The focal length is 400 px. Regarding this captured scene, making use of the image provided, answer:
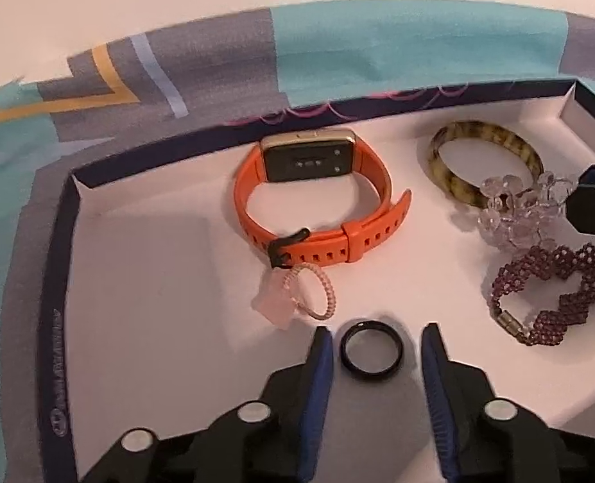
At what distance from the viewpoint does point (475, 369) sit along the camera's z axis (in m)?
0.088

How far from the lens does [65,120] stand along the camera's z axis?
24.0 cm

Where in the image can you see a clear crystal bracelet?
(519, 207)

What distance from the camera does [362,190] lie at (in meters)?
0.177

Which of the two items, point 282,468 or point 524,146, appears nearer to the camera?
point 282,468

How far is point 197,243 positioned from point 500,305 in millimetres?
127

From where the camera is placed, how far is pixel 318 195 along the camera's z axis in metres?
0.178

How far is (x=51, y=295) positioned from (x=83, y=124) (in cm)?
16.7

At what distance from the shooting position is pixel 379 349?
132 millimetres

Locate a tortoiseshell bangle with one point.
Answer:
[484, 162]

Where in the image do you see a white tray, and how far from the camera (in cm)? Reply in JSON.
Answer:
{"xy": [166, 336], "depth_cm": 14.1}

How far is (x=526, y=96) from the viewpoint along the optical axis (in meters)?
0.194

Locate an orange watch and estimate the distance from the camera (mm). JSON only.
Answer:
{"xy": [321, 214], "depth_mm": 171}

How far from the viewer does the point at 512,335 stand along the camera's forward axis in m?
0.128

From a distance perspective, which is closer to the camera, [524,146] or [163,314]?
[163,314]

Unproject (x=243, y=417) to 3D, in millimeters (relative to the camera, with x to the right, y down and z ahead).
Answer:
(-13, 38, 80)

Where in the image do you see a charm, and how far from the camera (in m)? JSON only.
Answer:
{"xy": [301, 294], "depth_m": 0.145}

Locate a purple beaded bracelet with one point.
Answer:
[554,290]

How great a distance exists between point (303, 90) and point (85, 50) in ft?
0.532

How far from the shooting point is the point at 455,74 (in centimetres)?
26.6

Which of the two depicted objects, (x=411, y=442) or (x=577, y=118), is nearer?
(x=411, y=442)

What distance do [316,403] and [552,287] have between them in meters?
0.113

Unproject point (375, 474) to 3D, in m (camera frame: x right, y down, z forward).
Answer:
(0.021, 0.073, 0.106)
